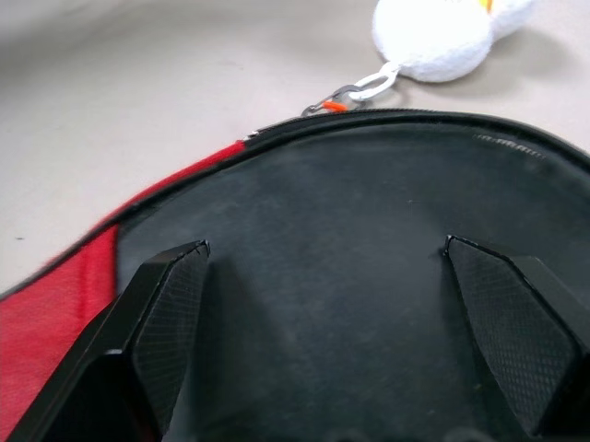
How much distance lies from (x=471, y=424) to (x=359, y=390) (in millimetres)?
26

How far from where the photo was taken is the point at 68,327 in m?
0.094

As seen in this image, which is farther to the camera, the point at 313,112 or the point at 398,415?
the point at 313,112

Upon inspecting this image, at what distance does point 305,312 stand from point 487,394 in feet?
0.153

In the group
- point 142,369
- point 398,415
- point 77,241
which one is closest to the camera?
point 142,369

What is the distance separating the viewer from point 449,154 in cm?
11.9

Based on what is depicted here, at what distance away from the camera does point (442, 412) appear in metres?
0.083

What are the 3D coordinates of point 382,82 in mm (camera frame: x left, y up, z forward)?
(-39, 60, 156)

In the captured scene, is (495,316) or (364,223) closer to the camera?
(495,316)

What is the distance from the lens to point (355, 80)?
0.534 ft

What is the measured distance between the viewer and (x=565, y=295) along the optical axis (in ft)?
0.212

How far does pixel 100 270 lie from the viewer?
0.101 meters

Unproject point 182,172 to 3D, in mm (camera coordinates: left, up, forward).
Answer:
(35, 16, 118)

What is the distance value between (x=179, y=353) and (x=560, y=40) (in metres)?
0.214

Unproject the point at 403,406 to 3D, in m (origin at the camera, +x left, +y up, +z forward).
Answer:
(-0.026, -0.043, 0.084)

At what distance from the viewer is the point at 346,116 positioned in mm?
126

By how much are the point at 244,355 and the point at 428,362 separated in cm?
4.5

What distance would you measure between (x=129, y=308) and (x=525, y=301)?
0.072m

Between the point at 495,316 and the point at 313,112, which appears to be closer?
the point at 495,316

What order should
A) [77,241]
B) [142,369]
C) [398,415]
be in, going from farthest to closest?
1. [77,241]
2. [398,415]
3. [142,369]

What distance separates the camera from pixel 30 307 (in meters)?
0.104

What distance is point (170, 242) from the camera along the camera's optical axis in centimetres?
10.8

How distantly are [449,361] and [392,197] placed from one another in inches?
1.91
